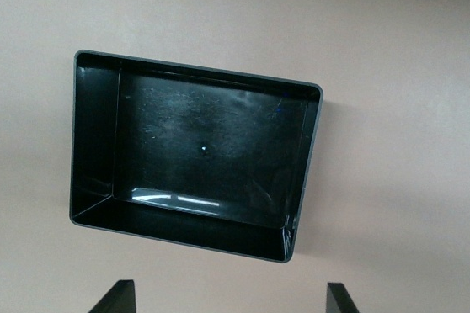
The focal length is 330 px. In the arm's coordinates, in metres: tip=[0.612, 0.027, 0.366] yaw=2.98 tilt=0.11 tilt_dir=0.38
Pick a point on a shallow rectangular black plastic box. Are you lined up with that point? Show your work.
Shallow rectangular black plastic box: pixel (190, 156)
Where the gripper would land: (268, 169)
Gap right in the picture ≈ -0.127 m
Gap up in the picture ≈ 0.022 m
Picture right, in the arm's axes = (cos(yaw), sin(yaw)) = (cos(2.98), sin(2.98)) = (-0.987, 0.161)
Picture up, in the arm's axes = (-sin(yaw), cos(yaw)) = (-0.161, -0.987)
Move = gap right × picture right + gap up × picture up = -0.127 × (-0.987, 0.161) + 0.022 × (-0.161, -0.987) = (0.122, -0.042) m
Target = tip + move = (0.612, 0.027) + (0.122, -0.042) = (0.734, -0.015) m
Length of the move = √(0.122² + (-0.042)²) = 0.129 m
Lined up (within 0.02 m)? 0.129 ≥ 0.02, so no
